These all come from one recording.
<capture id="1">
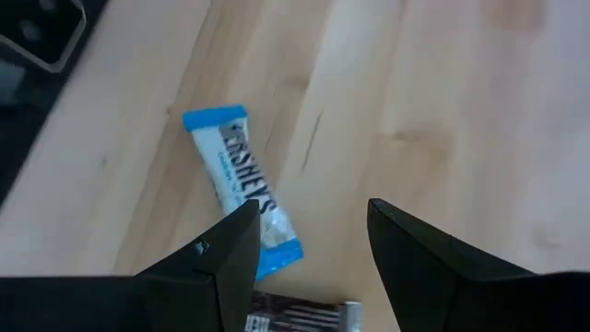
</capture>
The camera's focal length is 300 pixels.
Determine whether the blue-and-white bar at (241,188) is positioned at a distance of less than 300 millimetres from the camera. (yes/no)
Yes.
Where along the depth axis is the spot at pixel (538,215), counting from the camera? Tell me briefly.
It's roughly 163 millimetres from the lens.
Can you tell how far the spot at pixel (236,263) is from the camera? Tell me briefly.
Somewhere near 71 millimetres.
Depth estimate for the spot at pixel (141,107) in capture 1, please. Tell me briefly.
Looks like 178 millimetres.
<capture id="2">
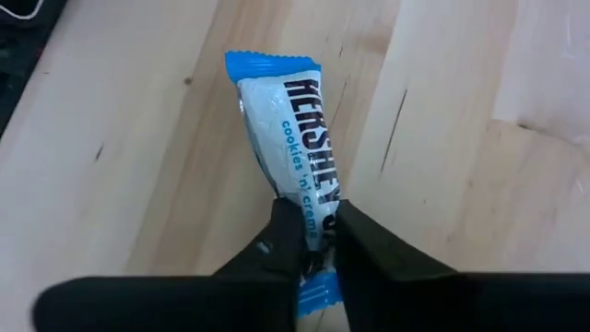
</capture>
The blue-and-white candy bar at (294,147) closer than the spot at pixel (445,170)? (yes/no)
Yes.
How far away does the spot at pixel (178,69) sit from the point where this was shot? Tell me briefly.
Somewhere near 124 millimetres.
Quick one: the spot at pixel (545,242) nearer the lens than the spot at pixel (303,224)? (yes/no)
No.
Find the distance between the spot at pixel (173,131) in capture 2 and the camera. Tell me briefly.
Roughly 121 millimetres.
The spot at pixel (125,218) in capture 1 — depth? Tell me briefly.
164 millimetres from the camera.
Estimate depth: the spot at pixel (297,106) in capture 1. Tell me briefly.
Approximately 178 millimetres.
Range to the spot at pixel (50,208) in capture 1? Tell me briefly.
About 165 millimetres.
